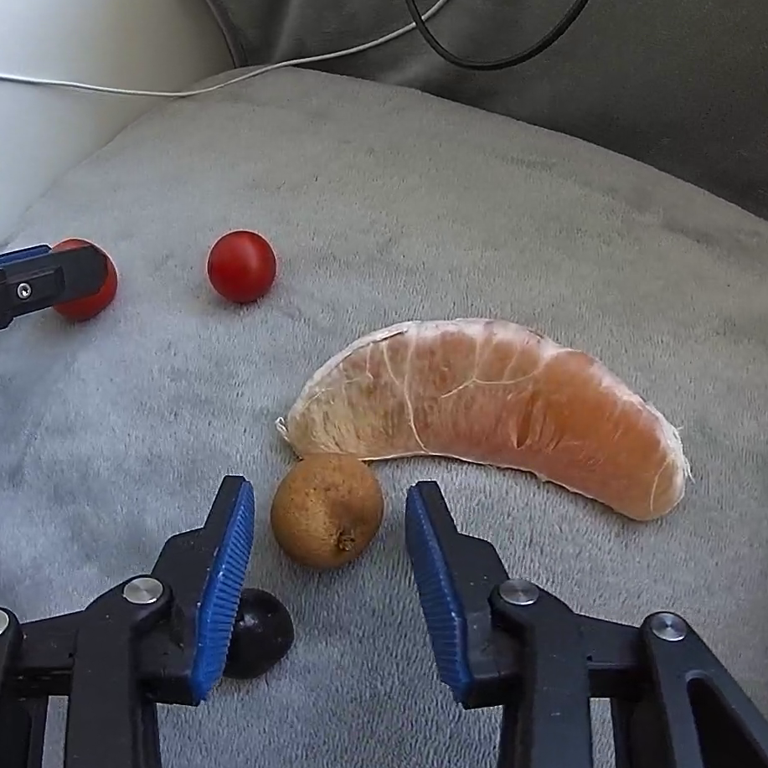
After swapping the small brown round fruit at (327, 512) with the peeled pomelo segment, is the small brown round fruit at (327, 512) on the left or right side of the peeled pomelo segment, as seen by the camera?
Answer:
right
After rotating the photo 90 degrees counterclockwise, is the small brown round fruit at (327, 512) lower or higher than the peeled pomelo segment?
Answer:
lower
